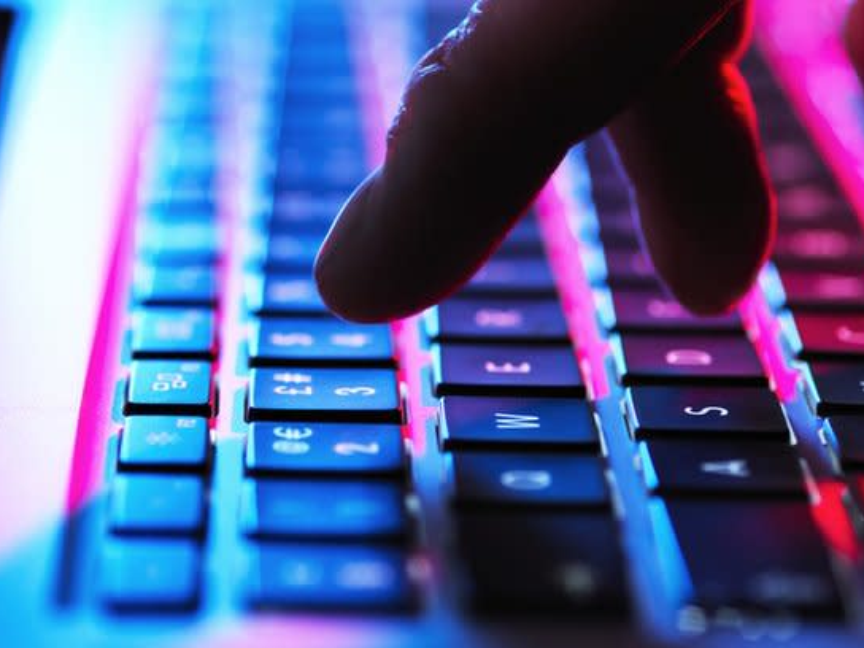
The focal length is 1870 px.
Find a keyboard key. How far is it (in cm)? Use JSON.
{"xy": [705, 413], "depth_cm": 17.4}
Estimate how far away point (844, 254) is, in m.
0.203
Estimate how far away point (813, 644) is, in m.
0.153
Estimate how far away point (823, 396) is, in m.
0.176
